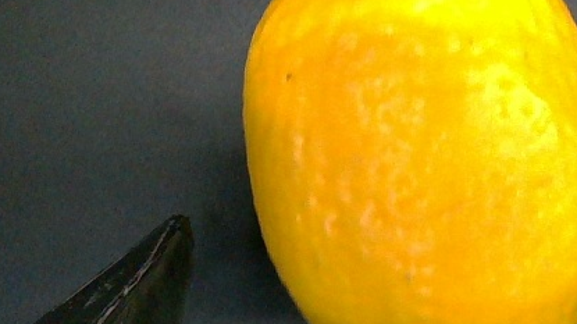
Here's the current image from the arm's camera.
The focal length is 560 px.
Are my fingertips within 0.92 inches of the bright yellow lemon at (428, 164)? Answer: No
